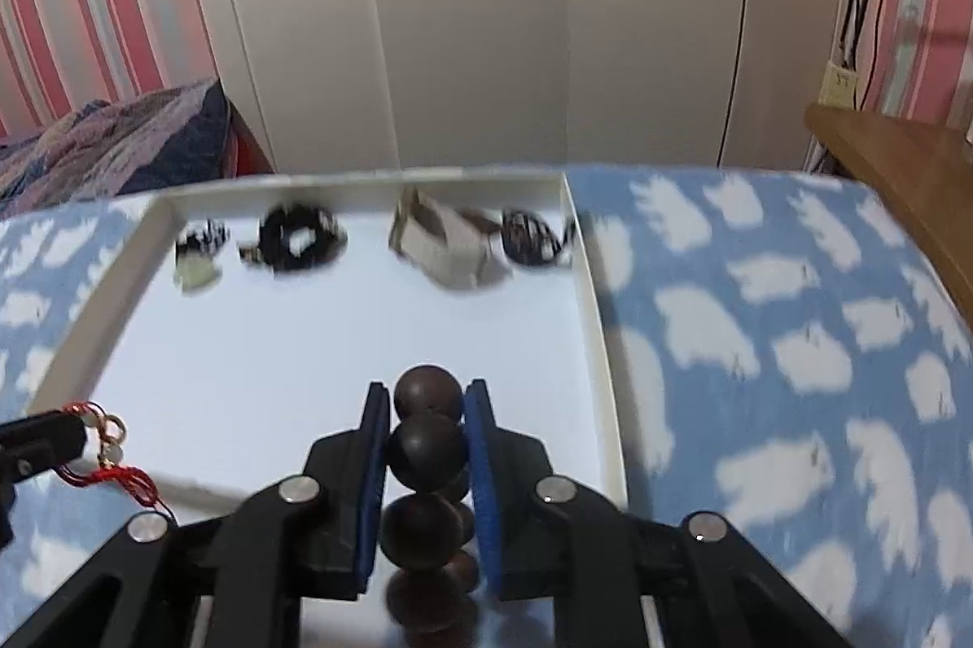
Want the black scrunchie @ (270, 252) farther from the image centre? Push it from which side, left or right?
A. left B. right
B.
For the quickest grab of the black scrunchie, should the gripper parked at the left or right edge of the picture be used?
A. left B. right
A.
